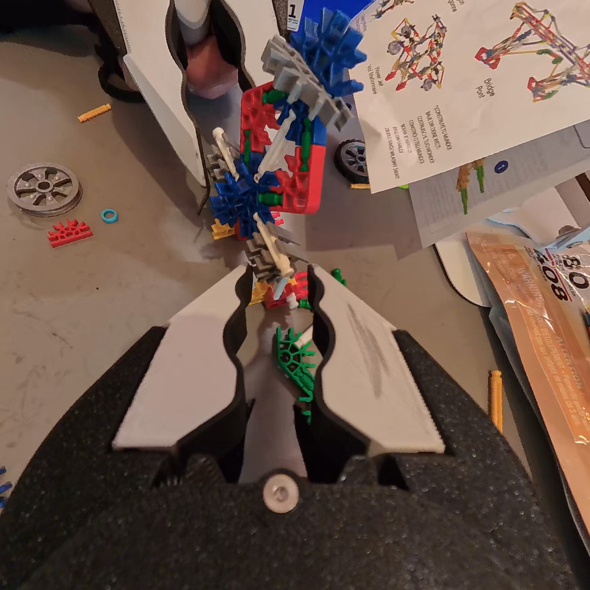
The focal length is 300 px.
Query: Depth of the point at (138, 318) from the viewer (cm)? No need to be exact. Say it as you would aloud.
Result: Seventeen centimetres
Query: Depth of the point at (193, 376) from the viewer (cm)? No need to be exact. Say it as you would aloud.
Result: Eight centimetres
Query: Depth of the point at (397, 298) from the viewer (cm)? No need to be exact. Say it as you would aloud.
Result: Twenty-two centimetres
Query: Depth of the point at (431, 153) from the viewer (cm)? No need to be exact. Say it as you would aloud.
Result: Fourteen centimetres
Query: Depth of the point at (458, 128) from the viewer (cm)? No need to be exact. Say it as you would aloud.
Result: Fourteen centimetres
